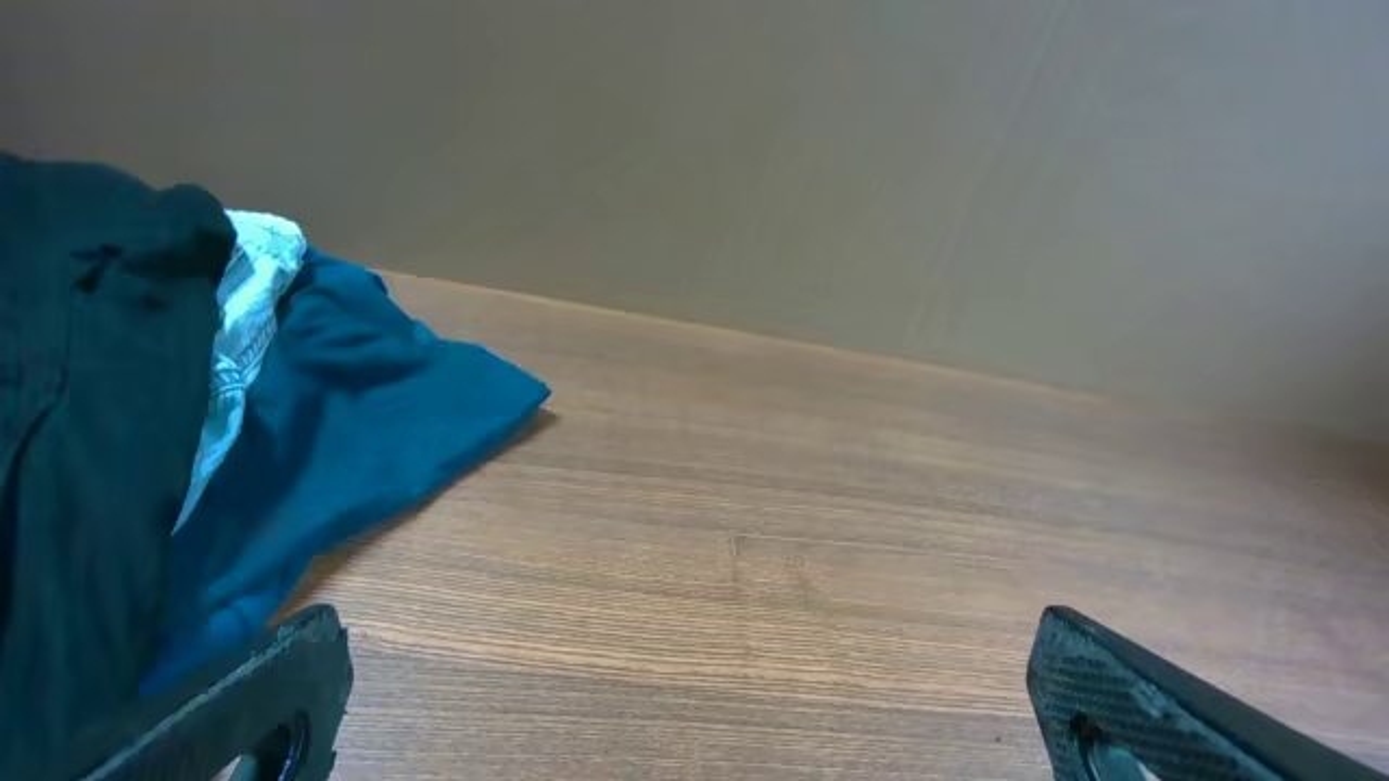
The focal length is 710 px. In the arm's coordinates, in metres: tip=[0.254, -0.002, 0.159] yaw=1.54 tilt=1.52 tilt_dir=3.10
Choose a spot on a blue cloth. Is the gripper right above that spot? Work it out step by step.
Blue cloth: pixel (383, 404)
Spot straight below the gripper: below the image
Offset right in the image ≈ -0.147 m
Offset up in the image ≈ 0.279 m
Image right, in the arm's axes = (cos(yaw), sin(yaw)) = (cos(1.54), sin(1.54)) = (0.031, 1.000)
Image up, in the arm's axes = (-sin(yaw), cos(yaw)) = (-1.000, 0.031)
Move = offset right · image right + offset up · image up = -0.147 · (0.031, 1.000) + 0.279 · (-1.000, 0.031) = (-0.284, -0.138) m
New position = tip + move = (0.254, -0.002) + (-0.284, -0.138) = (-0.030, -0.140) m
Length of the move = √((-0.284)² + (-0.138)²) = 0.316 m
Lined up (within 0.02 m)? 0.316 ≥ 0.02, so no
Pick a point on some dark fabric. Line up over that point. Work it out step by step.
Dark fabric: pixel (113, 246)
Spot straight below the gripper: below the image
Offset right in the image ≈ -0.279 m
Offset up in the image ≈ 0.275 m
Image right, in the arm's axes = (cos(yaw), sin(yaw)) = (cos(1.54), sin(1.54)) = (0.031, 1.000)
Image up, in the arm's axes = (-sin(yaw), cos(yaw)) = (-1.000, 0.031)
Move = offset right · image right + offset up · image up = -0.279 · (0.031, 1.000) + 0.275 · (-1.000, 0.031) = (-0.284, -0.270) m
New position = tip + move = (0.254, -0.002) + (-0.284, -0.270) = (-0.030, -0.272) m
Length of the move = √((-0.284)² + (-0.270)²) = 0.392 m
Lined up before moving (within 0.02 m)? 0.392 ≥ 0.02, so no
